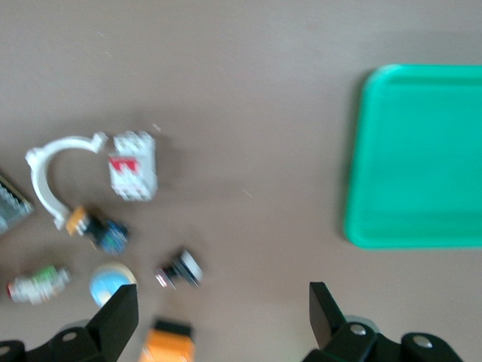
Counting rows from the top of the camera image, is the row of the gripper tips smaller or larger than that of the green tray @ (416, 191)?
larger
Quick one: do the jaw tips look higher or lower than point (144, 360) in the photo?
higher
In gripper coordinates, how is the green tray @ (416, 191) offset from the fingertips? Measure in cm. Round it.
right: 28, up: 1, forward: 29
